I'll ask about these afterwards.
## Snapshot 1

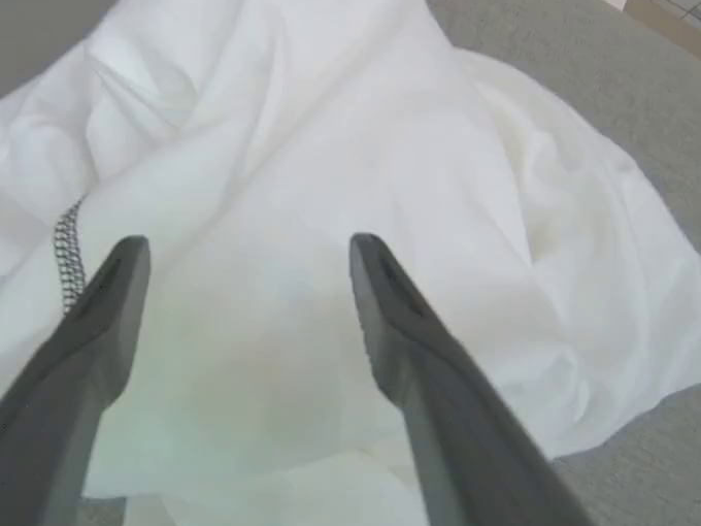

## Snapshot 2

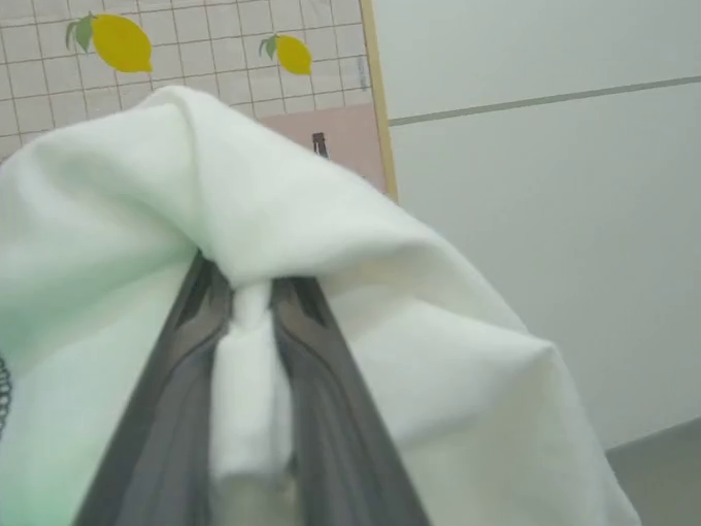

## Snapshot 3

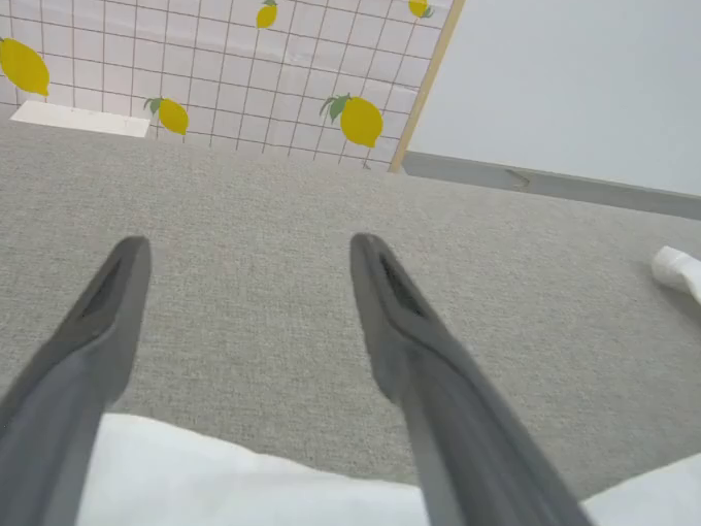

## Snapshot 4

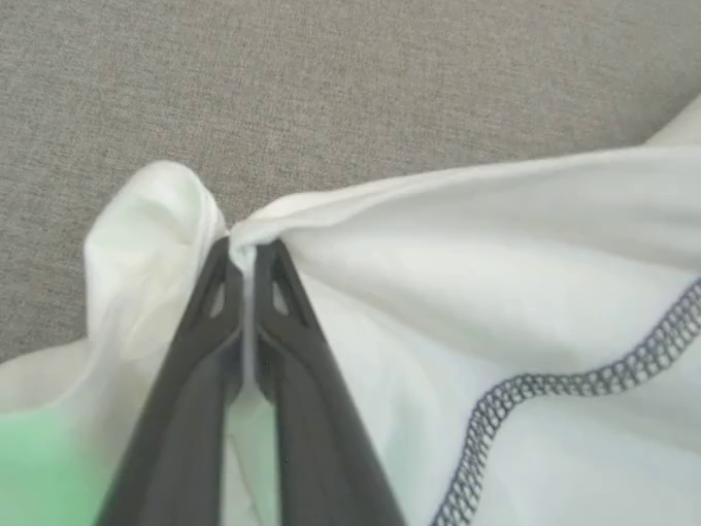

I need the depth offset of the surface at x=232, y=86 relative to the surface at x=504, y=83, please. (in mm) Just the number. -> -31
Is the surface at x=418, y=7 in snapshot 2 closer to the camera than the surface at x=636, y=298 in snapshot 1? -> nope
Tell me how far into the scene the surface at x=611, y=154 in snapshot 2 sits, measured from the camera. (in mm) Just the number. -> 1199
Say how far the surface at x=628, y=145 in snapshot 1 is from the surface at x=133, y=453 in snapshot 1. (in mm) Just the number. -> 262
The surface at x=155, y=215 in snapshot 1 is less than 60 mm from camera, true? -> nope
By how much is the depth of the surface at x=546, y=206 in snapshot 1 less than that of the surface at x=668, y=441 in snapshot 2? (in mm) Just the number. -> 1240
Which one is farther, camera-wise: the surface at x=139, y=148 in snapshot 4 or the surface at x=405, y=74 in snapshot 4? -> surface at x=405, y=74 in snapshot 4
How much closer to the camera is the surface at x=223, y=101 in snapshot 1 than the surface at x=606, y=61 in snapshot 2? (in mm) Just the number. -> 1008
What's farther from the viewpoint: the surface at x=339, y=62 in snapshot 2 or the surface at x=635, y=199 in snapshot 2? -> surface at x=635, y=199 in snapshot 2
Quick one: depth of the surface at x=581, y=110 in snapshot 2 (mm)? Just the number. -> 1152
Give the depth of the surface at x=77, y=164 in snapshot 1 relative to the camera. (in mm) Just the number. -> 155
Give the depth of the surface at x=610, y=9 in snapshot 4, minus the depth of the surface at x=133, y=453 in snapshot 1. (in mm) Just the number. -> 125
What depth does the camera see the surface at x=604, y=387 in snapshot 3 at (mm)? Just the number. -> 282
